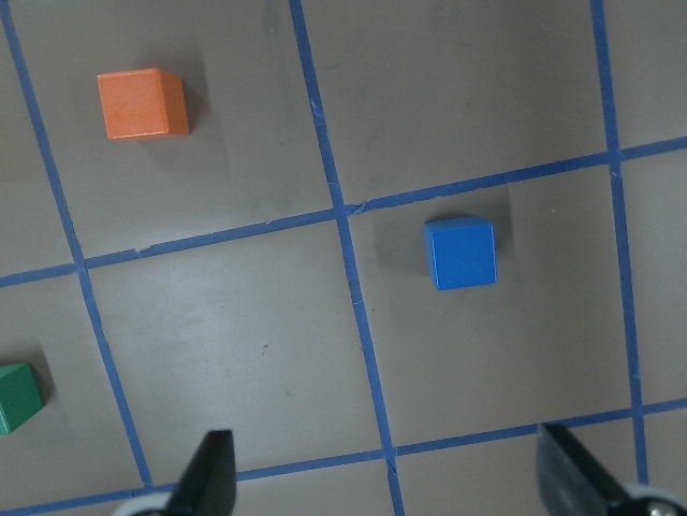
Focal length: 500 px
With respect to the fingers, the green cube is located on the left.
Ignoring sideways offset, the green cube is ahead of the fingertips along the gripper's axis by 29.0 cm.
